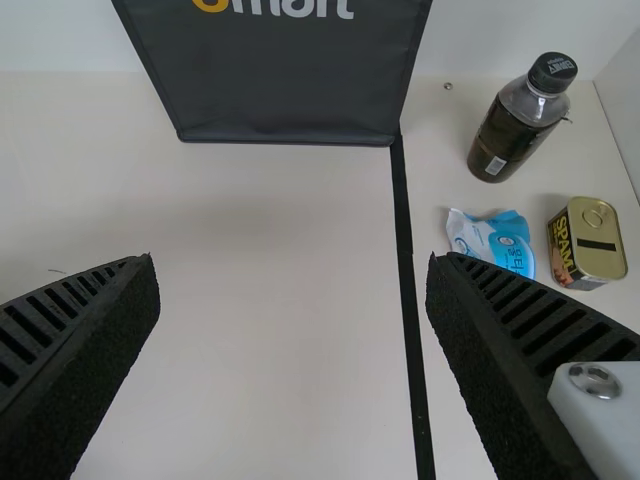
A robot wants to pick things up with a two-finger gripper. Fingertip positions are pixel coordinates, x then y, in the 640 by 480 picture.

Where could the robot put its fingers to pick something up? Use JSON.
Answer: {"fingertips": [[498, 83], [585, 102]]}

